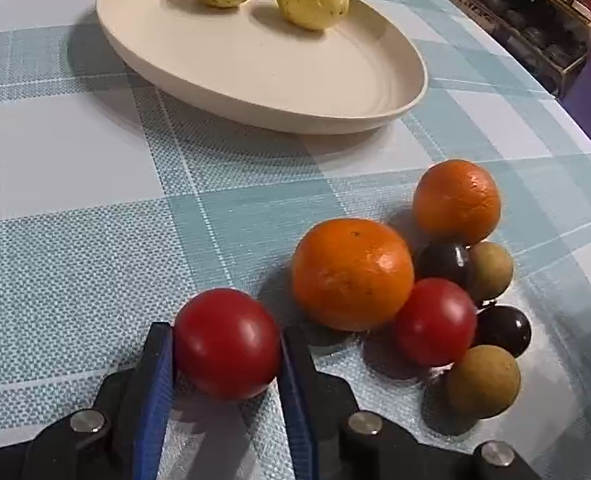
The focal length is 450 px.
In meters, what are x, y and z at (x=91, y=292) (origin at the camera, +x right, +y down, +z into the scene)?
(-0.071, 0.019, 0.144)

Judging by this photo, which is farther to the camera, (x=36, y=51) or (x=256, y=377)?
(x=36, y=51)

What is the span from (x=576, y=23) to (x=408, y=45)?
5.613ft

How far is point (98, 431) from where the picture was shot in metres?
0.070

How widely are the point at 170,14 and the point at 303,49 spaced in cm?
9.3

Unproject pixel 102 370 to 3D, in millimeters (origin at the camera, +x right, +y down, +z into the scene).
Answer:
(-61, 43, 129)

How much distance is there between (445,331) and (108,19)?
23.5cm

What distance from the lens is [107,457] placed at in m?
0.068

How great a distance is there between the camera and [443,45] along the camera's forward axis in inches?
15.63

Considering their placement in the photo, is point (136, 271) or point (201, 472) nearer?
point (201, 472)

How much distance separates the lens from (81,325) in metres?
0.136

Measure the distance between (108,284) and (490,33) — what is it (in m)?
1.927

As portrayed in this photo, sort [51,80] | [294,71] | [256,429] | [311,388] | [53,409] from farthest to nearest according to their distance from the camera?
1. [294,71]
2. [51,80]
3. [256,429]
4. [53,409]
5. [311,388]

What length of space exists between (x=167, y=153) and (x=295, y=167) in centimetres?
6.2

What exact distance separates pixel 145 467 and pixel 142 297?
8.8 centimetres

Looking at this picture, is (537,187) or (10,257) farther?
(537,187)

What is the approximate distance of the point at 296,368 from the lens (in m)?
0.098

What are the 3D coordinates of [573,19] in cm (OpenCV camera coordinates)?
(118.5, -86.2, 139.5)

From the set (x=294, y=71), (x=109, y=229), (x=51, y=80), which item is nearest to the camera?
(x=109, y=229)

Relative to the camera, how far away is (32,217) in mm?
150

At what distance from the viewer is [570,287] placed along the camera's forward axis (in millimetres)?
241

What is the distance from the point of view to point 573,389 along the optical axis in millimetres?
195

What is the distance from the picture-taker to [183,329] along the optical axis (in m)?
0.110
